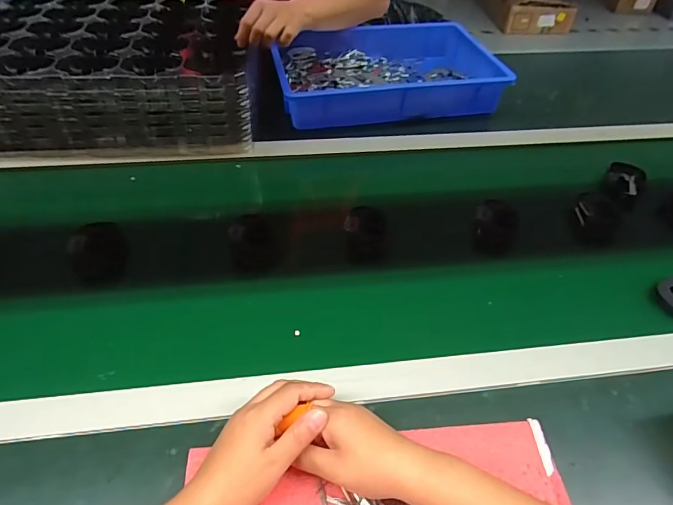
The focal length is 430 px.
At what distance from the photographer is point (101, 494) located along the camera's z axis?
393mm

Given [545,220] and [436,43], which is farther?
[436,43]

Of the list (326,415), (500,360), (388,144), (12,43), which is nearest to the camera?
(326,415)

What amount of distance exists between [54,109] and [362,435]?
2.183 ft

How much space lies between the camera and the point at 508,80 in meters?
0.800

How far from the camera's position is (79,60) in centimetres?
69.2

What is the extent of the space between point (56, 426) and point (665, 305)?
0.741 m

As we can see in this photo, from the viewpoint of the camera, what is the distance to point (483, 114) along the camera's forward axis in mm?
853

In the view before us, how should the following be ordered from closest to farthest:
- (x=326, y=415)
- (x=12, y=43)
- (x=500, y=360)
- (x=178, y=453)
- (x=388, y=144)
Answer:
1. (x=326, y=415)
2. (x=178, y=453)
3. (x=500, y=360)
4. (x=12, y=43)
5. (x=388, y=144)

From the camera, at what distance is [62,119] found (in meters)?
0.677

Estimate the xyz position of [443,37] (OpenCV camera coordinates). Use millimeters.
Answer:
(243, -486, 971)

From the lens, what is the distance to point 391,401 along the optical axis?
1.490ft

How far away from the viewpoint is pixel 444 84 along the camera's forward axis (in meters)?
0.791

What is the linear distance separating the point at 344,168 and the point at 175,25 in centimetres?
44.5

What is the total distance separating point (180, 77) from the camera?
650mm

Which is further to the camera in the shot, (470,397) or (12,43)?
(12,43)

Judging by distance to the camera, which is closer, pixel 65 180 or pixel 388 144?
pixel 65 180

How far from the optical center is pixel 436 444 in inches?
16.58

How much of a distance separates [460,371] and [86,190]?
28.52 inches

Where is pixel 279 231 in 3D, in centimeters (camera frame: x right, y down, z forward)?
(-13.9, -5.1, 104.1)

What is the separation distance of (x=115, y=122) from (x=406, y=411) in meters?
0.611

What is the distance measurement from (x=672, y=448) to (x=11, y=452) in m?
0.650

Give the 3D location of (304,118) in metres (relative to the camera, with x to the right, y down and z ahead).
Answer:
(-0.058, -0.246, 0.785)
